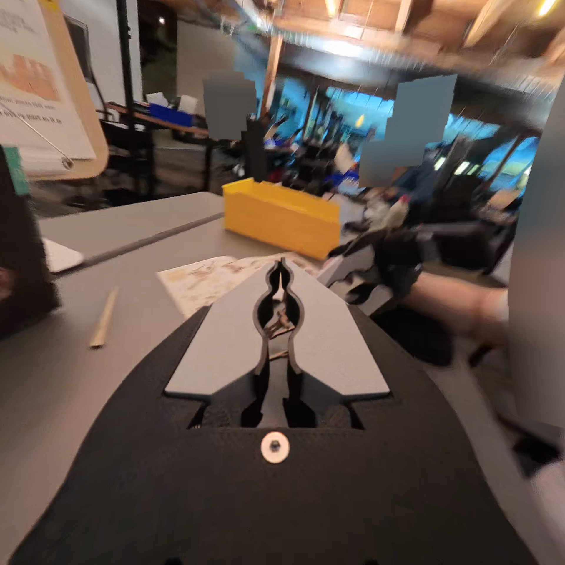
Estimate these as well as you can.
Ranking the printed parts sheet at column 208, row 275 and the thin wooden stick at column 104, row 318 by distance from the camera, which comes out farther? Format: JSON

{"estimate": "printed parts sheet"}

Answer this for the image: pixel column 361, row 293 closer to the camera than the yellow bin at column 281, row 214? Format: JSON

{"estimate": true}

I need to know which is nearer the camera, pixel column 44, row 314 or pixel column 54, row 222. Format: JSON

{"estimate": "pixel column 44, row 314"}

